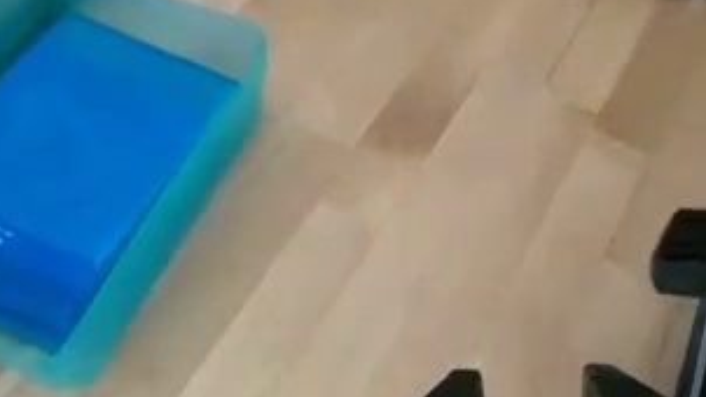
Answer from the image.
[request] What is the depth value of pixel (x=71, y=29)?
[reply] It's 0.55 m away.
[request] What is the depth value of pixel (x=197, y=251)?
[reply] It's 0.50 m away.
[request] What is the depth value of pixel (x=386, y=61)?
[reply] It's 0.60 m away.
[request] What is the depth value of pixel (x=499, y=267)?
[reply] It's 0.50 m away.
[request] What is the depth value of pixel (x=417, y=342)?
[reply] It's 0.47 m away.
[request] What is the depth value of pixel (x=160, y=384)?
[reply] It's 0.45 m away.
